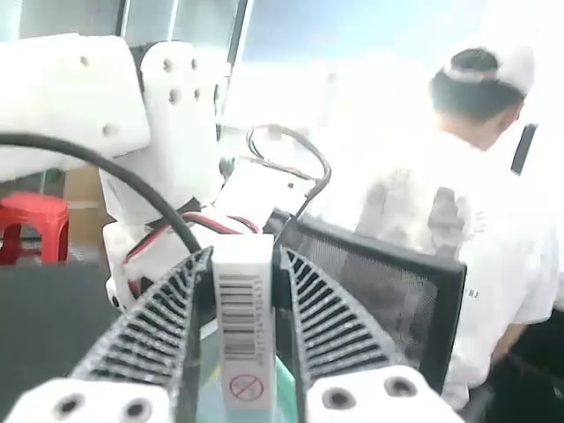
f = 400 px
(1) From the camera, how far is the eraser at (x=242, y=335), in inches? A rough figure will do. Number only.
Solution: 5
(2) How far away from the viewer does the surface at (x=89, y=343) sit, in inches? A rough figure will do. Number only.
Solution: 18
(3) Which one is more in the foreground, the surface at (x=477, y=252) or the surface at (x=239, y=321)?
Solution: surface at (x=239, y=321)
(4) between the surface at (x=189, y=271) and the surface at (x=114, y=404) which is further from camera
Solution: surface at (x=189, y=271)
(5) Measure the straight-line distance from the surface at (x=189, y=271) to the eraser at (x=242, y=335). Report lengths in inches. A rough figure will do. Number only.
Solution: 1
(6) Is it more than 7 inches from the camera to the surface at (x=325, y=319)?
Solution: no
